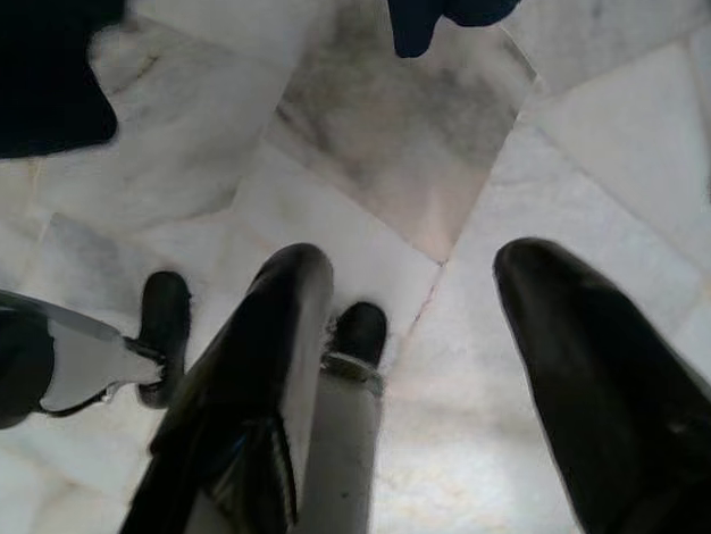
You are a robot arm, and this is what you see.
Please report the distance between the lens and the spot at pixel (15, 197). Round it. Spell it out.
sixty-four centimetres
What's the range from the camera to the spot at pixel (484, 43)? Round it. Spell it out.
fifty-nine centimetres
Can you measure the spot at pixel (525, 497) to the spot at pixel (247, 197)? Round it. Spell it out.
fifty-seven centimetres
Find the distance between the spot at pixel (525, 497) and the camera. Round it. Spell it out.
sixty-three centimetres
